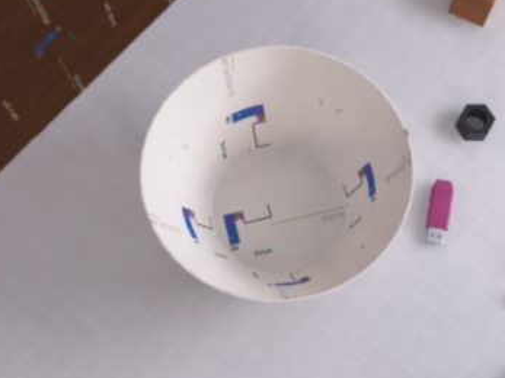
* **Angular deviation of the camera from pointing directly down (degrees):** 21
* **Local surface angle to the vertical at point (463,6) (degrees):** 0
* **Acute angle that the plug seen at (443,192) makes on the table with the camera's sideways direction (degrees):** 78
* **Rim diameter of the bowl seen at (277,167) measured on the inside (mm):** 180
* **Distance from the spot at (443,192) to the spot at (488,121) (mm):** 69
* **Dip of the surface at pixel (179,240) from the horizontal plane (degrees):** 65
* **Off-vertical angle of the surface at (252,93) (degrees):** 25
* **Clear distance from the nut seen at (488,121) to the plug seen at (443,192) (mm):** 40
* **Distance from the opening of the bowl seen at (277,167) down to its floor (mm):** 84
